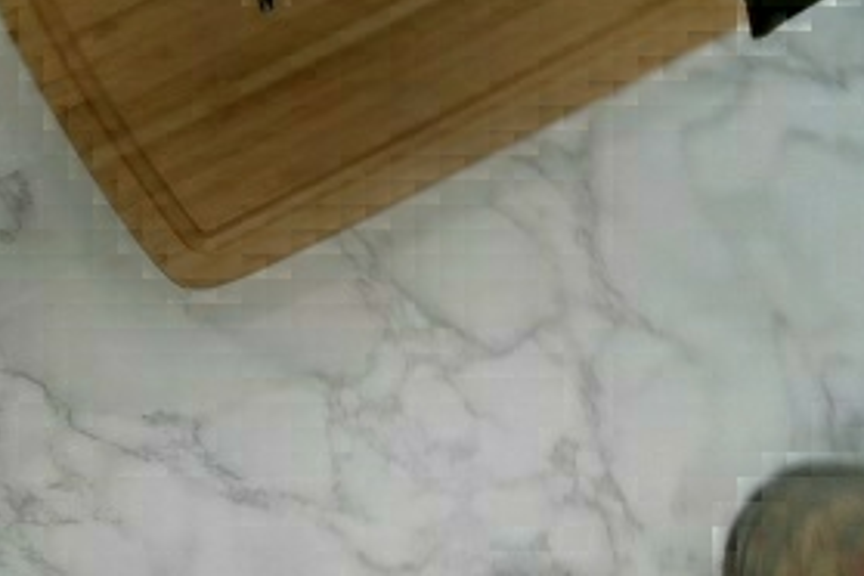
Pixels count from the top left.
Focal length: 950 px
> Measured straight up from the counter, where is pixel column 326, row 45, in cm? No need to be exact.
2
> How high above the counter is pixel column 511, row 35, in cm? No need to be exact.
2
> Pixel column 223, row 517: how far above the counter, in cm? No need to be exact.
0
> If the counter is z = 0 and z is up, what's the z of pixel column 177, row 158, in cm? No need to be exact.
2
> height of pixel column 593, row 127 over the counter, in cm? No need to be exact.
0
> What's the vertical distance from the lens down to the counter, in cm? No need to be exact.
43
